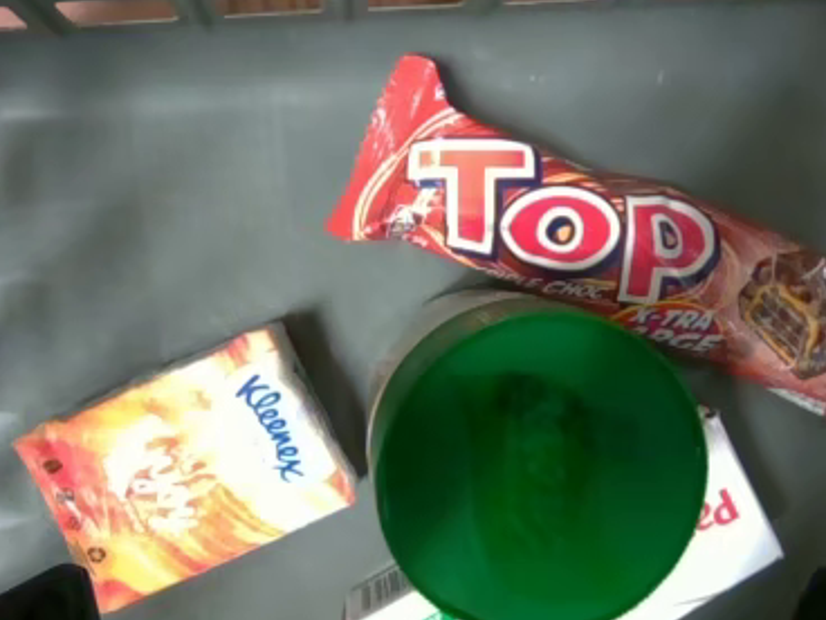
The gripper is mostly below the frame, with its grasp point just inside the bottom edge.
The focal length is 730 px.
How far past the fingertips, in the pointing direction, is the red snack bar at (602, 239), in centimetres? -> Around 12 cm
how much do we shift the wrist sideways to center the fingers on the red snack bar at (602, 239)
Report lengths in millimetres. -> Right by 43 mm
